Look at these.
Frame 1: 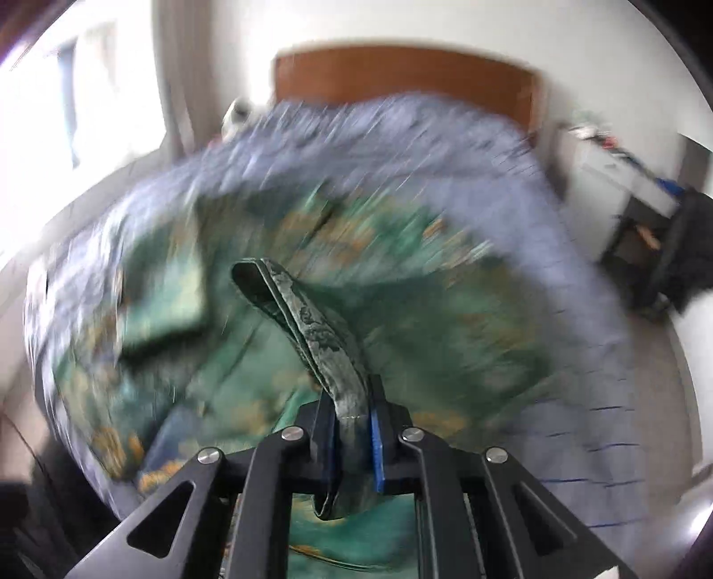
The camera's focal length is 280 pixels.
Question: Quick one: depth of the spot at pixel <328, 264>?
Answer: About 41.3 cm.

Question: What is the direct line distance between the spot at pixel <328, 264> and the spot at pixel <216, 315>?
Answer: Roughly 18.1 cm in a straight line.

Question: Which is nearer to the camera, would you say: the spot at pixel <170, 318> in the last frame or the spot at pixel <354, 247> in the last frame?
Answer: Closer: the spot at pixel <170, 318> in the last frame

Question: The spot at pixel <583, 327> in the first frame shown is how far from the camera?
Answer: Maybe 32.2 cm.

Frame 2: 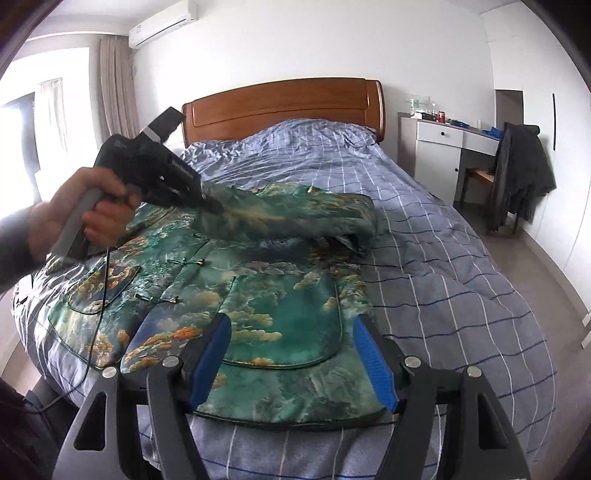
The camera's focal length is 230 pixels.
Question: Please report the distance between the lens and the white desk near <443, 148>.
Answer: Approximately 133.7 cm.

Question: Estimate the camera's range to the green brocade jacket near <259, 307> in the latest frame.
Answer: 26.3 cm or so.

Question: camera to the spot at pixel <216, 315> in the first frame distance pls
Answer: It's roughly 34.0 cm from the lens.

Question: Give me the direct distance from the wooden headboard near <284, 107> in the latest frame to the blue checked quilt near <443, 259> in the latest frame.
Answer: About 183.7 cm.

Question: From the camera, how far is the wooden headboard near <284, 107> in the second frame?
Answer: About 164.5 cm.

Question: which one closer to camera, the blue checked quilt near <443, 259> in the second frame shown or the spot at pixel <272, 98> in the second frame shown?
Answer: That's the blue checked quilt near <443, 259> in the second frame shown.

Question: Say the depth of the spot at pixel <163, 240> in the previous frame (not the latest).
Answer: That's 39.7 cm.

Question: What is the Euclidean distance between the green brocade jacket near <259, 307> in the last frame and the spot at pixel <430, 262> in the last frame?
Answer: Roughly 28.9 cm in a straight line.

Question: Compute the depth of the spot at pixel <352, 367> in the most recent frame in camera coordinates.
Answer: I'd estimate 17.5 cm.

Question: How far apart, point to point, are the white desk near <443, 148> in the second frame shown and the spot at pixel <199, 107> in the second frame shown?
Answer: Looks like 214.2 cm.

